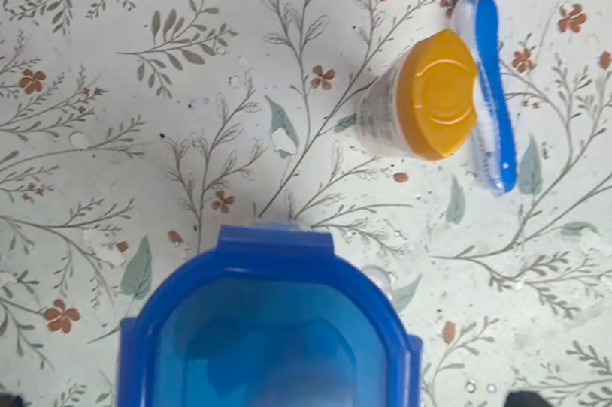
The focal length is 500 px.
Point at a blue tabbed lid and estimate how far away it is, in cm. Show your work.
Location: (270, 351)
Opposite edges: (118, 391), (417, 405)
Apparent size = sqrt((417 - 118)**2 + (405 - 391)**2) = 299 px
Actual size ~ 8.1 cm
Distance from the camera = focal length * actual size / apparent size = 500 * 8.1 / 299 = 13.5 cm
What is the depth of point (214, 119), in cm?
28.5
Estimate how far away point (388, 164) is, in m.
0.280
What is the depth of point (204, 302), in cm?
14.1
